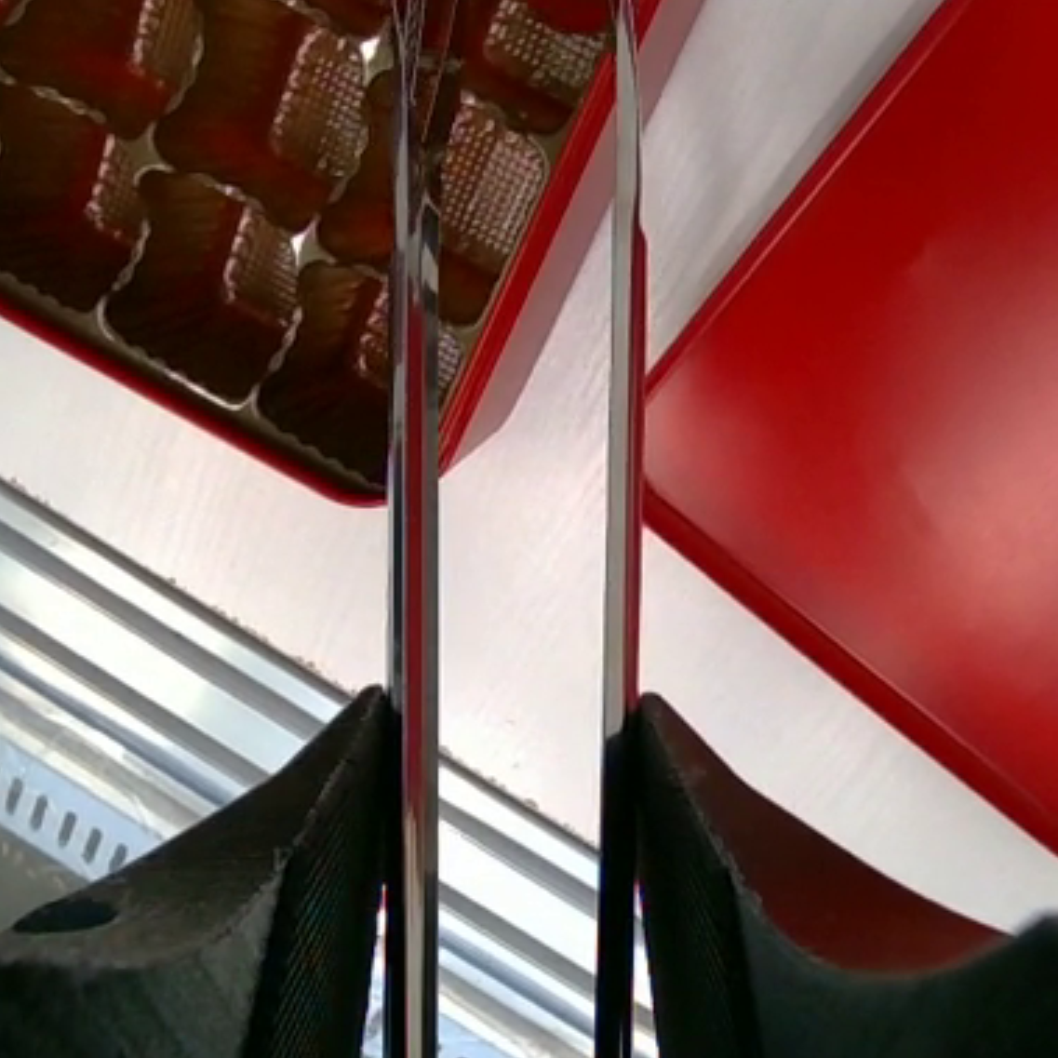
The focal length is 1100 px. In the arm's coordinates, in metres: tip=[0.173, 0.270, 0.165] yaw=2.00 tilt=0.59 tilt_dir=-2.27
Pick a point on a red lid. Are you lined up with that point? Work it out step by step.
Red lid: pixel (1031, 453)
Spot straight below the gripper: (682, 470)
Offset right in the image ≈ 0.084 m
Offset up in the image ≈ 0.010 m
Image right, in the arm's axes = (cos(yaw), sin(yaw)) = (cos(2.00), sin(2.00)) = (-0.416, 0.909)
Image up, in the arm's axes = (-sin(yaw), cos(yaw)) = (-0.909, -0.416)
Move = offset right · image right + offset up · image up = 0.084 · (-0.416, 0.909) + 0.010 · (-0.909, -0.416) = (-0.044, 0.072) m
Target = tip + move = (0.173, 0.270) + (-0.044, 0.072) = (0.129, 0.342) m
Distance to move = √((-0.044)² + 0.072²) = 0.084 m
Lined up (within 0.02 m)? 0.084 ≥ 0.02, so no
